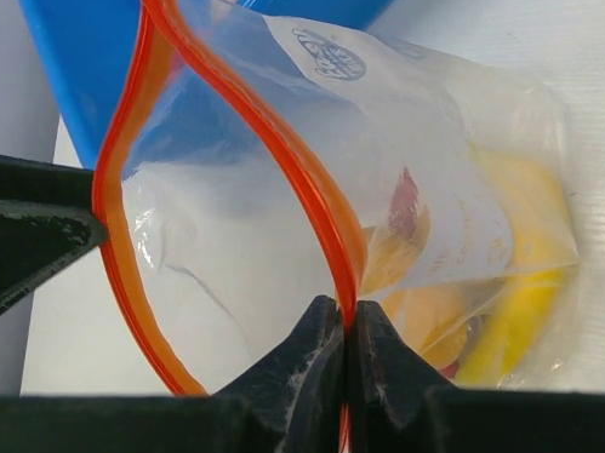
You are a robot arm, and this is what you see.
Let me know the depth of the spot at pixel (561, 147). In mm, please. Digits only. 322
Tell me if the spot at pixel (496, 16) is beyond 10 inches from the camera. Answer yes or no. Yes.
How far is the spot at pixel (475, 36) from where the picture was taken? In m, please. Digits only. 0.37
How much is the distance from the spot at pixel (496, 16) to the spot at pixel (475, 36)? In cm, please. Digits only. 2
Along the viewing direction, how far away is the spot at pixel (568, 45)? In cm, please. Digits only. 33
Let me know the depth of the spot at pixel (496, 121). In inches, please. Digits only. 13
